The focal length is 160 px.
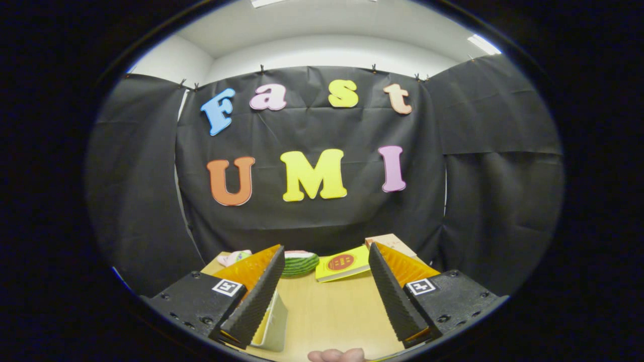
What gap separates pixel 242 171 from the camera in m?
0.78

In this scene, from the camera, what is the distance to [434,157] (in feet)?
2.79

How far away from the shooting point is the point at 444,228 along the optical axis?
86.9cm

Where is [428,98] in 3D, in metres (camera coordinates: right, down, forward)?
(0.702, -0.695, 0.805)

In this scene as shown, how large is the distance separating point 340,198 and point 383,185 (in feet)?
0.80

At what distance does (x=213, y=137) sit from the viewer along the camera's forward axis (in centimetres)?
74.2

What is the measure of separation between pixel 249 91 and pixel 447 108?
1.22m

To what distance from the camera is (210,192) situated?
766mm

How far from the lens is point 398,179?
84.3cm

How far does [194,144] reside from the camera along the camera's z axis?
72.1 centimetres

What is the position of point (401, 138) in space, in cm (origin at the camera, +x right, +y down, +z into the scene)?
(42.3, -31.5, 82.2)

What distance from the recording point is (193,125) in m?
0.70

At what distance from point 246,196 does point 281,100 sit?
0.62 metres

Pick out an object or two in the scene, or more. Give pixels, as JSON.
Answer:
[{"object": "tan cardboard-like box", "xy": [392, 242]}, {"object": "worktop", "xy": [327, 312]}]

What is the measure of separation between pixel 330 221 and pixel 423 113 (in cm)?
95.4
